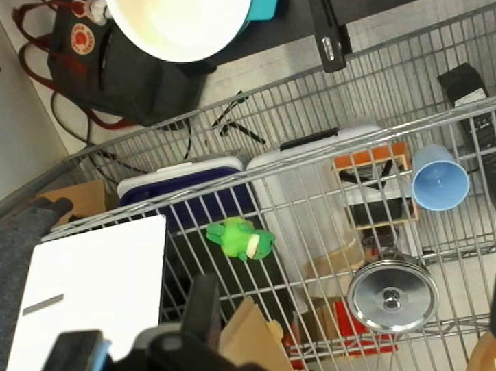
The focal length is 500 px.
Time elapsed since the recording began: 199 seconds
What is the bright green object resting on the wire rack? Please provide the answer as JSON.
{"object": "toy"}
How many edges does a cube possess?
A cube possesses twelve edges.
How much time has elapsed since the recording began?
199 seconds.
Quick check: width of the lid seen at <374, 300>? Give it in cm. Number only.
10.1
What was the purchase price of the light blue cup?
The photo cannot show that.
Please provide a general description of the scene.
The photo looks down on a metal wire rack holding several household items, including a light blue cup, a round metal lid and a green toy. Storage containers and boxes are visible through the wires, and a black bag lies near the upper left. Dark parts, apparently belonging to a gripper, intrude at the lower edge.
